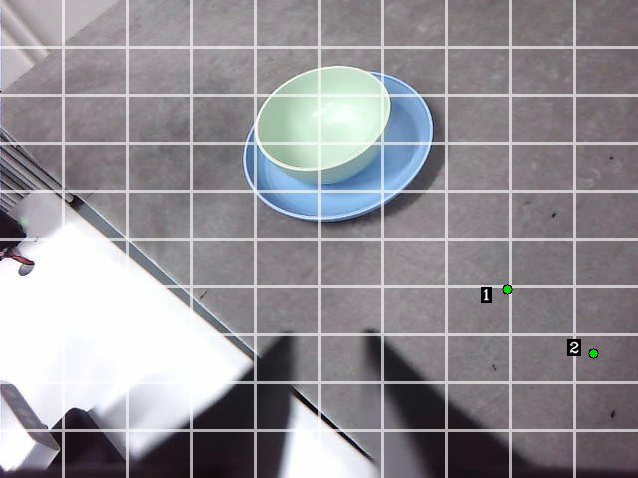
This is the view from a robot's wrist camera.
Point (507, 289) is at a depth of 374mm.
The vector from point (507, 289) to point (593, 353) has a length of 75mm.
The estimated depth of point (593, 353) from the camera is 336mm.
